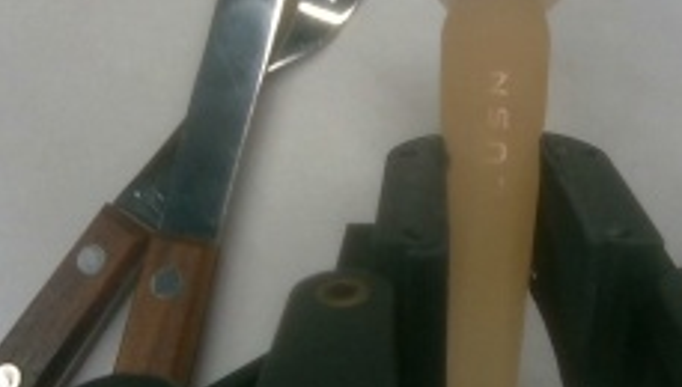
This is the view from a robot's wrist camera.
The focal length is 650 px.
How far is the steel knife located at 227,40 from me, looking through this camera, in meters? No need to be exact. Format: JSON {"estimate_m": 0.15}
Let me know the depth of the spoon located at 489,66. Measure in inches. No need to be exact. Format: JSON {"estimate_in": 3}
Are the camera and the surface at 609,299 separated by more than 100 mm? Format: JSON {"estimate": false}
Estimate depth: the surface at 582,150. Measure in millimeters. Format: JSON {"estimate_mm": 88}
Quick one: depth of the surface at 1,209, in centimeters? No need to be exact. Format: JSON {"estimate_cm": 16}
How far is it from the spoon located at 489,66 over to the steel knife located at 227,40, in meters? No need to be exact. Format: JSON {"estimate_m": 0.08}
